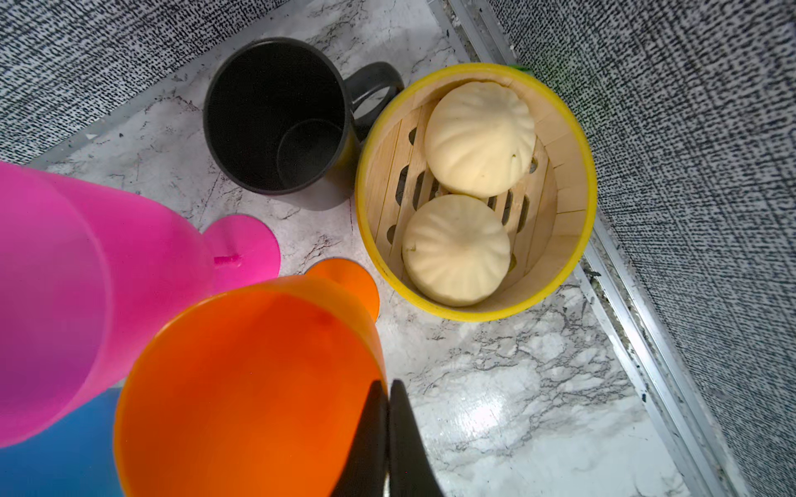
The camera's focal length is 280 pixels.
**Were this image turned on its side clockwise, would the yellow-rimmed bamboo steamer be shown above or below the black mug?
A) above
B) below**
B

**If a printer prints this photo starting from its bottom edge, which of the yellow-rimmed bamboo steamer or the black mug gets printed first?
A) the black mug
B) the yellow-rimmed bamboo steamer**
B

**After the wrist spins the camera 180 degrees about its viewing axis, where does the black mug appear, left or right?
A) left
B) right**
B

